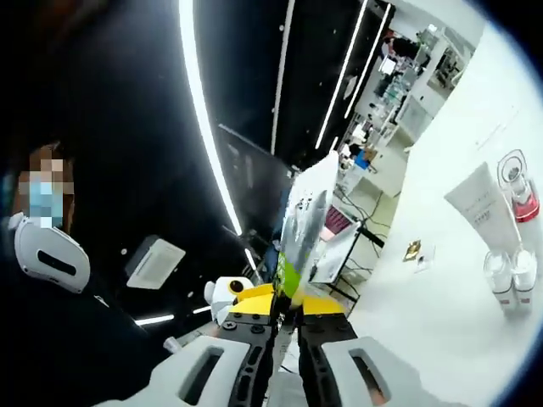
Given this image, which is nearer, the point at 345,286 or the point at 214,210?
the point at 345,286

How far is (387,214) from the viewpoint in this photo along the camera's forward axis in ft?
8.666

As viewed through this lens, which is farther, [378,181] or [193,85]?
[378,181]

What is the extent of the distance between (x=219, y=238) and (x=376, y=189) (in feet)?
11.841

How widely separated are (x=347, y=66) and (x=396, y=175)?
11.556 feet

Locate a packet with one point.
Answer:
(304, 225)

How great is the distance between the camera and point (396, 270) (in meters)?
0.421

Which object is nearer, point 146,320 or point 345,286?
point 345,286

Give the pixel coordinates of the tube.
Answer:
[480, 206]

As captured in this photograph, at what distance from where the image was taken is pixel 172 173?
2082mm

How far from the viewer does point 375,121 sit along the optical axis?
4354mm

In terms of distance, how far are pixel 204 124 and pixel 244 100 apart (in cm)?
135.3

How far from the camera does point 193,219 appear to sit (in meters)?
2.926

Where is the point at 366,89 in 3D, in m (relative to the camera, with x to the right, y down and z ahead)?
(2.429, -3.524, 3.854)

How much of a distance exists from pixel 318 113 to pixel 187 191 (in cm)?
394.6

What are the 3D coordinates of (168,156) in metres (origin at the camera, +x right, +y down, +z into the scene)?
(-1.452, -0.702, 1.874)

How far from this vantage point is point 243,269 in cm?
503.6

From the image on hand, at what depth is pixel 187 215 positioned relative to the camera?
2766mm

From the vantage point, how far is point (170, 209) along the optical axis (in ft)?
7.760
